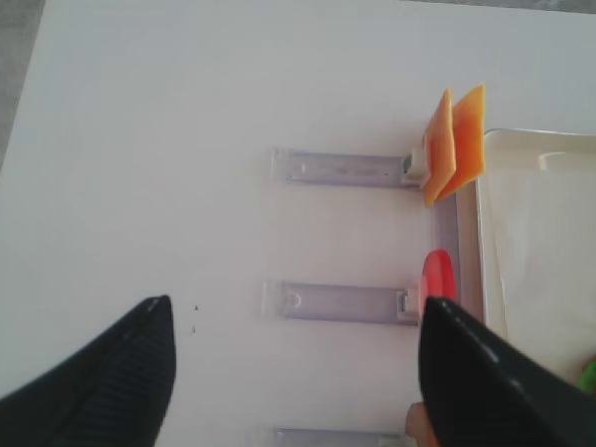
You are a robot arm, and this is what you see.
Has point (173, 275) got more than 1 m of space between it and the camera? Return a boolean.
Answer: false
Which object, point (126, 36) or point (70, 325), has more distance to the camera? Reply in plain English.
Answer: My answer is point (126, 36).
Depth estimate for point (479, 244), please. Measure in m. Round it. Reply in plain English.
Answer: The depth is 0.48 m.
point (233, 157) further than 1 m from cam
Return a boolean.
Answer: false
